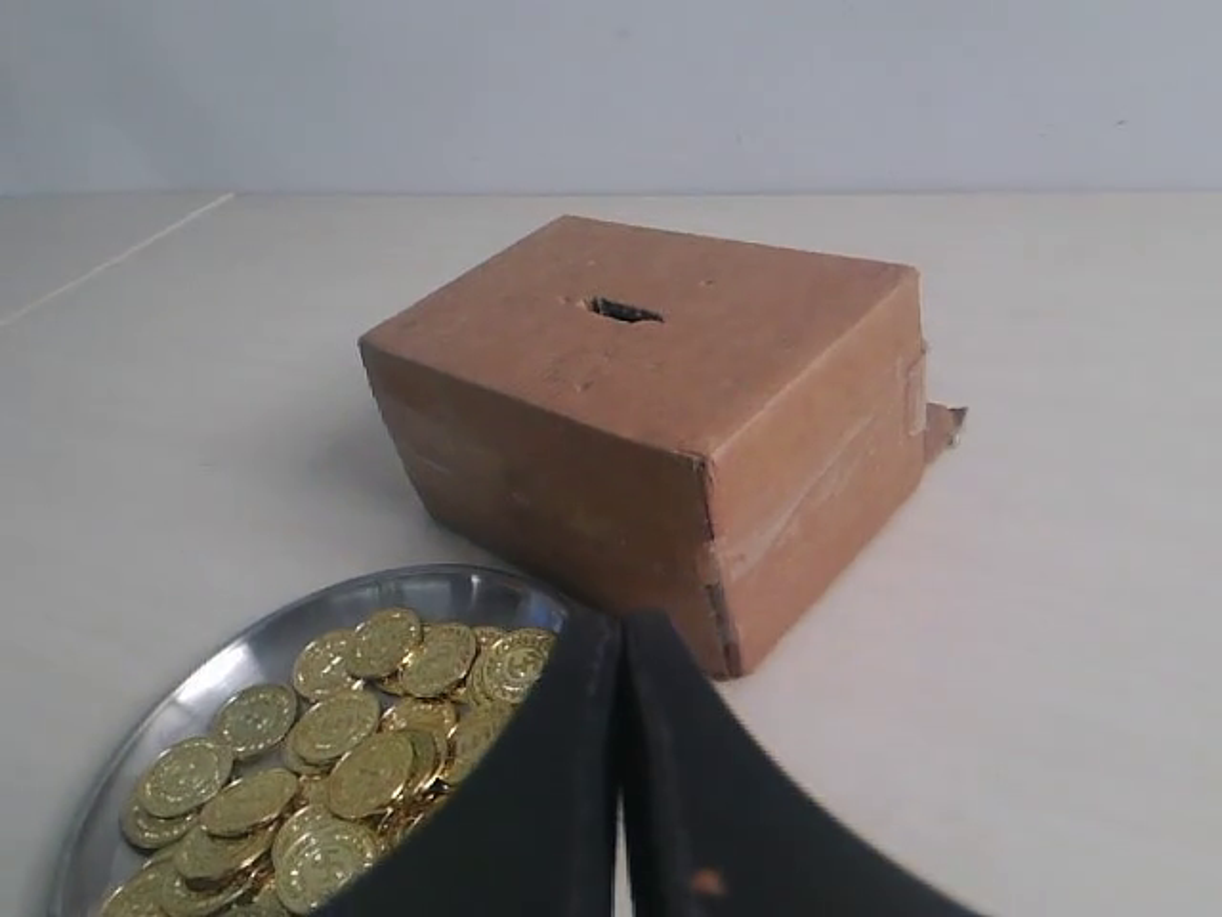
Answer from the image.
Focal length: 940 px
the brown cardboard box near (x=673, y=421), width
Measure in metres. roughly 0.21 metres
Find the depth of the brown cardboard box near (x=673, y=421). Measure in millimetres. roughly 307 millimetres
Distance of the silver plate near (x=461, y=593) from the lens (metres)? roughly 0.40 metres
